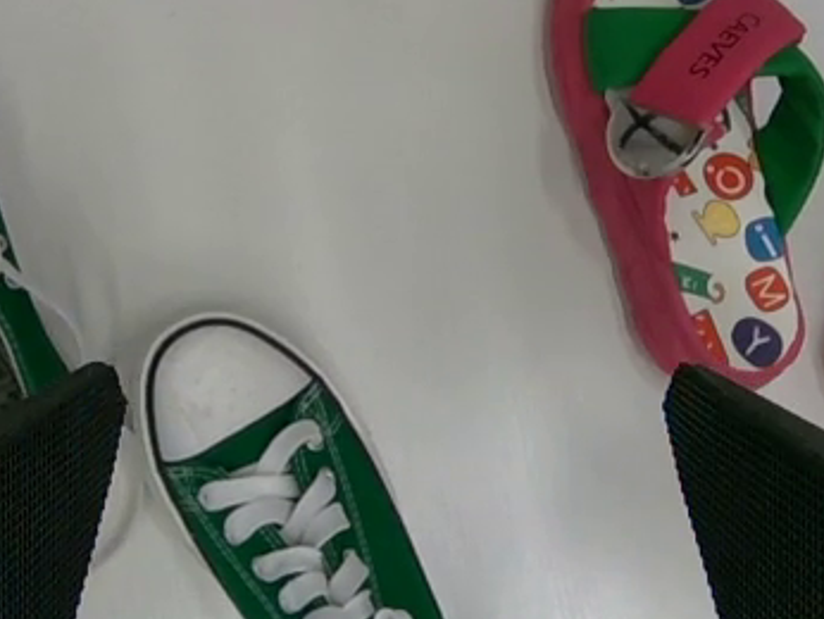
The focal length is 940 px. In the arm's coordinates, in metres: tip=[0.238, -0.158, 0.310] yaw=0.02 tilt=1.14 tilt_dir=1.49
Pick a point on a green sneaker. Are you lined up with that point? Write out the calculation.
Green sneaker: pixel (277, 491)
Going straight down, the gripper lands at: (276, 470)
Gap right in the picture ≈ 0.000 m
Gap up in the picture ≈ -0.008 m
Picture right, in the arm's axes = (cos(yaw), sin(yaw)) = (cos(0.02), sin(0.02)) = (1.000, 0.020)
Picture up, in the arm's axes = (-sin(yaw), cos(yaw)) = (-0.020, 1.000)
Move = gap right × picture right + gap up × picture up = 0.000 × (1.000, 0.020) + (-0.008) × (-0.020, 1.000) = (0.000, -0.008) m
Target = tip + move = (0.238, -0.158) + (0.000, -0.008) = (0.238, -0.166) m
Distance to move = √(0.000² + (-0.008)²) = 0.008 m
Lined up (within 0.02 m)? 0.008 < 0.02, so yes
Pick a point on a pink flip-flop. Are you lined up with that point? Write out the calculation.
Pink flip-flop: pixel (663, 141)
Going straight down, the gripper lands at: (276, 470)
Gap right in the picture ≈ 0.171 m
Gap up in the picture ≈ 0.149 m
Picture right, in the arm's axes = (cos(yaw), sin(yaw)) = (cos(0.02), sin(0.02)) = (1.000, 0.020)
Picture up, in the arm's axes = (-sin(yaw), cos(yaw)) = (-0.020, 1.000)
Move = gap right × picture right + gap up × picture up = 0.171 × (1.000, 0.020) + 0.149 × (-0.020, 1.000) = (0.168, 0.152) m
Target = tip + move = (0.238, -0.158) + (0.168, 0.152) = (0.406, -0.006) m
Distance to move = √(0.168² + 0.152²) = 0.227 m
Lined up (within 0.02 m)? 0.227 ≥ 0.02, so no
